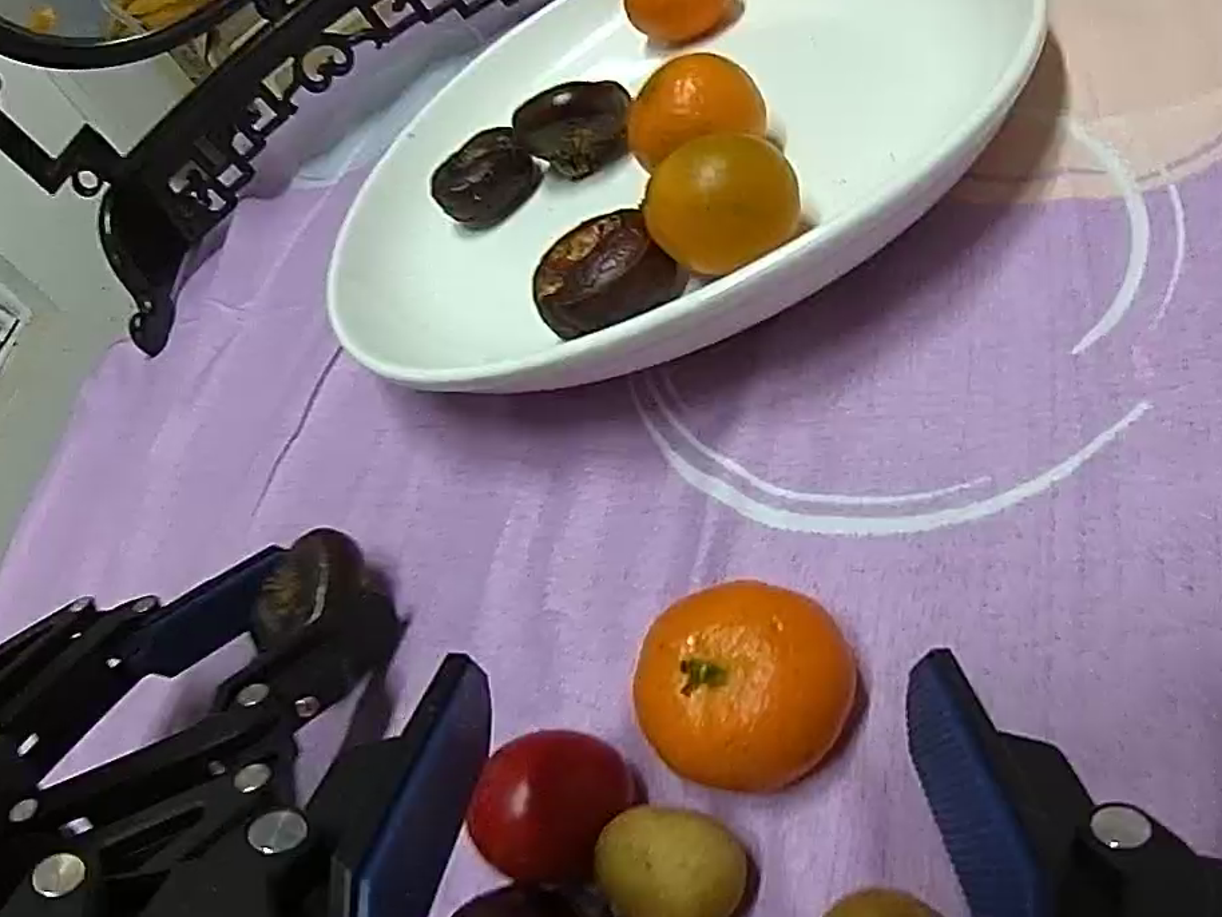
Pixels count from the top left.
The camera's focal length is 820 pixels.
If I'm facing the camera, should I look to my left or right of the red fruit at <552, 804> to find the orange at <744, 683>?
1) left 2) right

1

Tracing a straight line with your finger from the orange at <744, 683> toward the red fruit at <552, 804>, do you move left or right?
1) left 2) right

1

